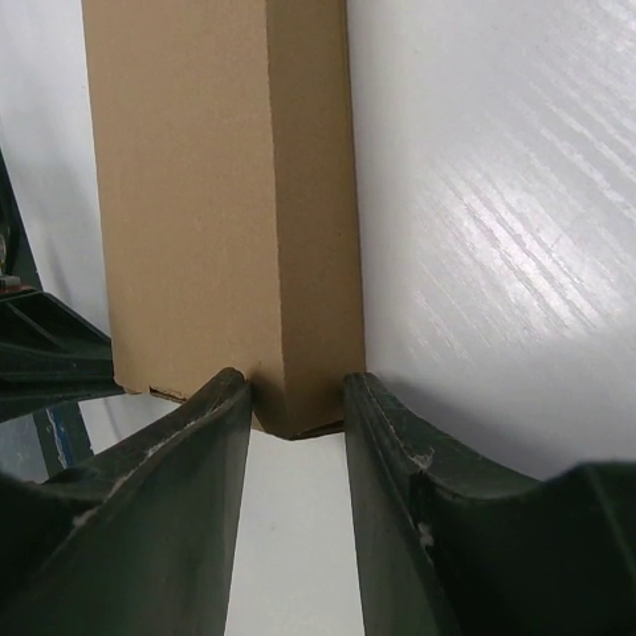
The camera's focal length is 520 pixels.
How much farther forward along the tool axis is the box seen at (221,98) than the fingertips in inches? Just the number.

2.5

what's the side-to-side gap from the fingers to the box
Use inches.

left 0.9

